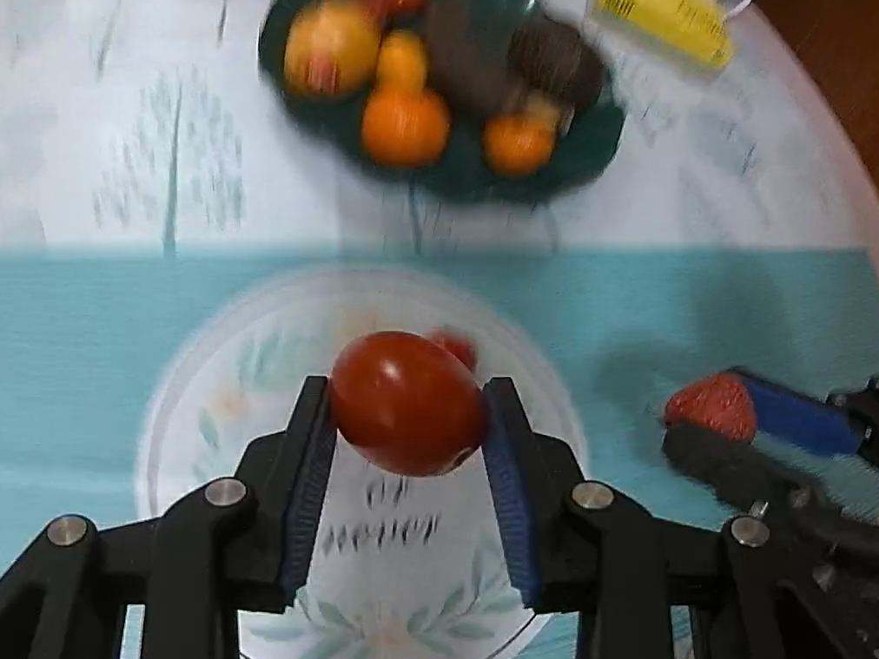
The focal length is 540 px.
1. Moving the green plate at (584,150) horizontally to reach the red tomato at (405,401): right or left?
Left
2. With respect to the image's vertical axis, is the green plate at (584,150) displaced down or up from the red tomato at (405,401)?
Up
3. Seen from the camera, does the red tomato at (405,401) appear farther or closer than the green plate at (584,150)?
Closer
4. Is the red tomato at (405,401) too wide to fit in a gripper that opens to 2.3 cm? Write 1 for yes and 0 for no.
1
